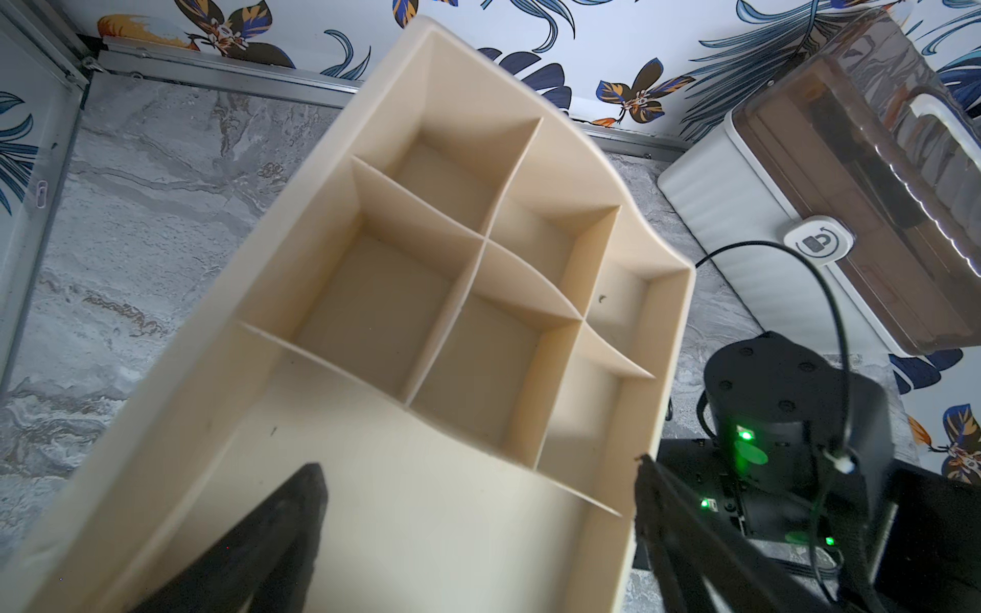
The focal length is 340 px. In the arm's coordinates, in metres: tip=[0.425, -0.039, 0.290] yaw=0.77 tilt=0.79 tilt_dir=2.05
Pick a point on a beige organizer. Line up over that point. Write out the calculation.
Beige organizer: at (424, 503)
Where the gripper would land: (449, 455)
Error right in the picture ≈ -0.010 m
Error up in the picture ≈ -0.016 m
Picture right, in the arm's axes = (cos(yaw), sin(yaw)) = (cos(0.77), sin(0.77)) = (0.718, 0.696)
Picture up, in the arm's axes = (-sin(yaw), cos(yaw)) = (-0.696, 0.718)
Move = error right × picture right + error up × picture up = -0.010 × (0.718, 0.696) + (-0.016) × (-0.696, 0.718) = (0.004, -0.018) m
New position = tip + move = (0.425, -0.039) + (0.004, -0.018) = (0.429, -0.057) m
Distance to move = √(0.004² + (-0.018)²) = 0.018 m
Lined up before moving (within 0.02 m)? 0.018 < 0.02, so yes
